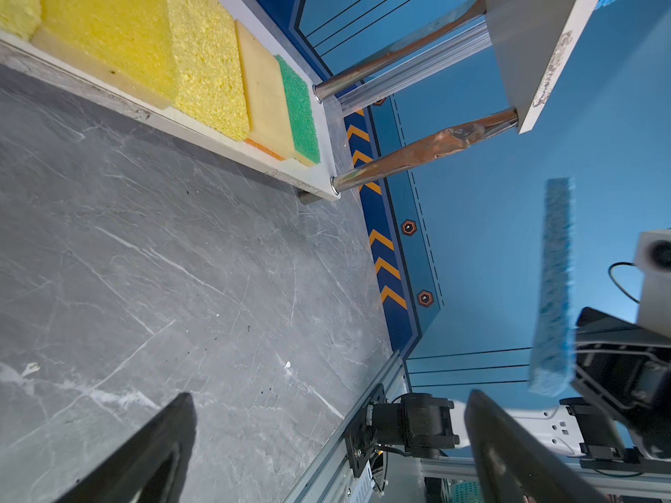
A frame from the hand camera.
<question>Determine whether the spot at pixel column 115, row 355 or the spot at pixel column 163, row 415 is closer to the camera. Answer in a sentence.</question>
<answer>The closer one is the spot at pixel column 163, row 415.</answer>
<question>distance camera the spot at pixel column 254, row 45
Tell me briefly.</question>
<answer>Roughly 29.6 centimetres.</answer>
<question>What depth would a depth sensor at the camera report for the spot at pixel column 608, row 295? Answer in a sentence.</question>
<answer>It's about 65.5 centimetres away.</answer>
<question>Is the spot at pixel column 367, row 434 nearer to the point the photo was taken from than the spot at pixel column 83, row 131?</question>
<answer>No.</answer>
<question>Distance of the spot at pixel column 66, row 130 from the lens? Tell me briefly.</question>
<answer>Somewhere near 20.0 centimetres.</answer>
